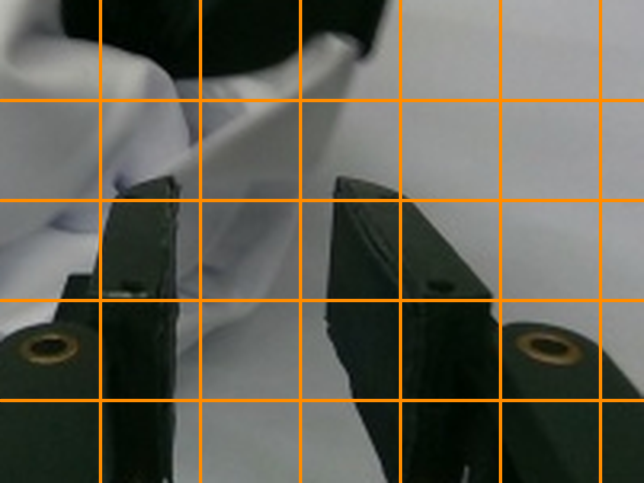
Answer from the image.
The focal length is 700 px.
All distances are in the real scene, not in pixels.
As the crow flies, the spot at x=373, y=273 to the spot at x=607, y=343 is 10.2 centimeters.
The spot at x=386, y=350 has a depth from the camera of 8.2 centimeters.
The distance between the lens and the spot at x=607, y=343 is 16.8 centimeters.
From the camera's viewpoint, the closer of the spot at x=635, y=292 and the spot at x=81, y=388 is the spot at x=81, y=388.
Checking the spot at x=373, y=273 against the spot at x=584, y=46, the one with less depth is the spot at x=373, y=273.
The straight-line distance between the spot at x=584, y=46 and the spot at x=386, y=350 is 16.5 centimeters.
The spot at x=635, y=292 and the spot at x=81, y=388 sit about 14.6 centimeters from each other.
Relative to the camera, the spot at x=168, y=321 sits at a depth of 7.7 centimeters.
